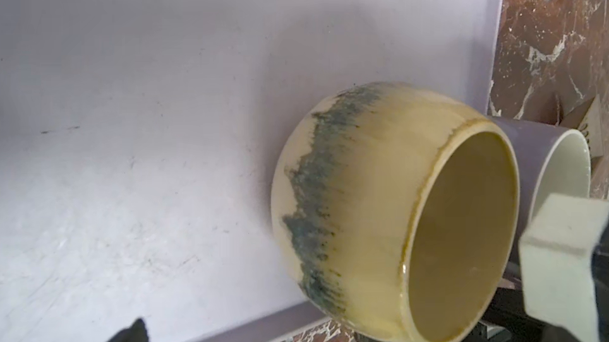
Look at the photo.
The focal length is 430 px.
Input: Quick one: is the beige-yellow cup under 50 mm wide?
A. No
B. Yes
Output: A.
